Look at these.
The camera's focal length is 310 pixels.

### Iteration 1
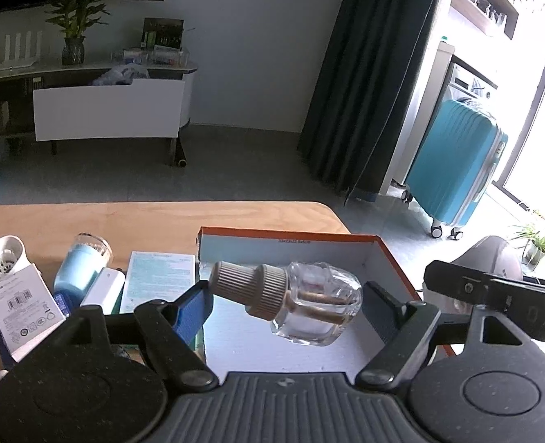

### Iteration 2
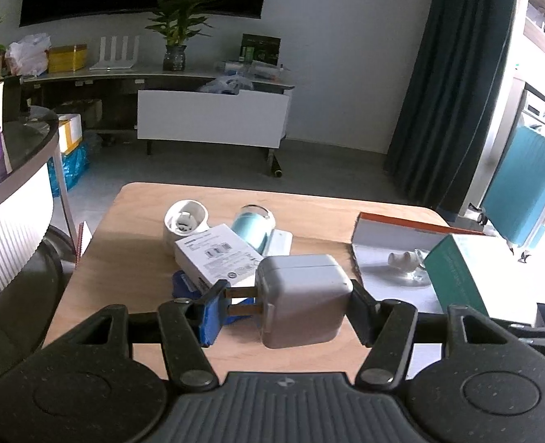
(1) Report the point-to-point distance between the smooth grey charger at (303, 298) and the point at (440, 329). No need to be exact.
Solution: 55 mm
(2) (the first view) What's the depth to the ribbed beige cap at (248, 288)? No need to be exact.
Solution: 128 mm
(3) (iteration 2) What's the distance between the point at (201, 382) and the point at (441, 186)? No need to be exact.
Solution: 1401 mm
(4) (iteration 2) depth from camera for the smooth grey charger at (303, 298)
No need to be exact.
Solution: 119 mm
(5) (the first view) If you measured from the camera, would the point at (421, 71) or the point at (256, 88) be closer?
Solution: the point at (421, 71)
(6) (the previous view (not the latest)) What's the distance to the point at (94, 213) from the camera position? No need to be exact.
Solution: 361 mm
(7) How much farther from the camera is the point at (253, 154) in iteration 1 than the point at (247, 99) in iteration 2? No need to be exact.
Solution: 465 mm
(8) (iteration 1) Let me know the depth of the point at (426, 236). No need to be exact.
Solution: 1268 mm
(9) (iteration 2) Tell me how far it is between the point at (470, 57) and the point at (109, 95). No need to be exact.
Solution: 1717 mm
